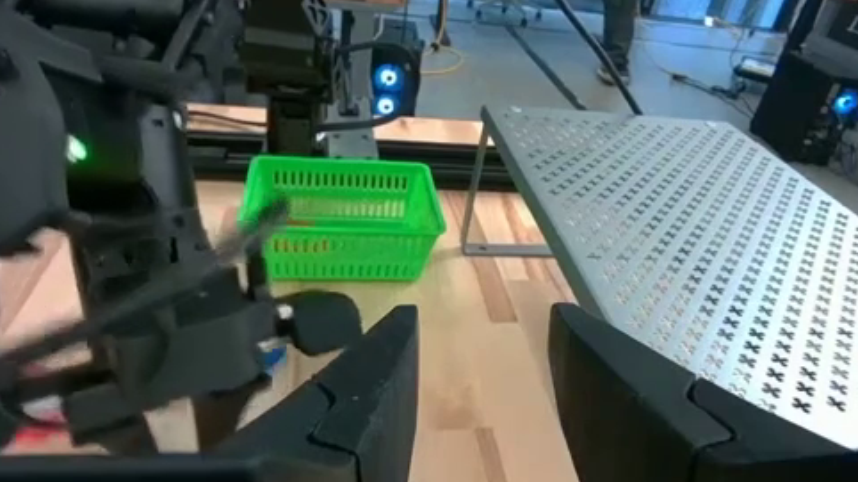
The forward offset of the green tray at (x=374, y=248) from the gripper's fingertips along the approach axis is 0.32 metres.
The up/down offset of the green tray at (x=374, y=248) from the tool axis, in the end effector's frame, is 0.10 metres down.
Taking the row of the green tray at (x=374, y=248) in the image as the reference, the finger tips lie below it.
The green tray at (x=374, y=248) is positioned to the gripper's left.
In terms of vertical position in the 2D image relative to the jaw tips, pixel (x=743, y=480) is further down.
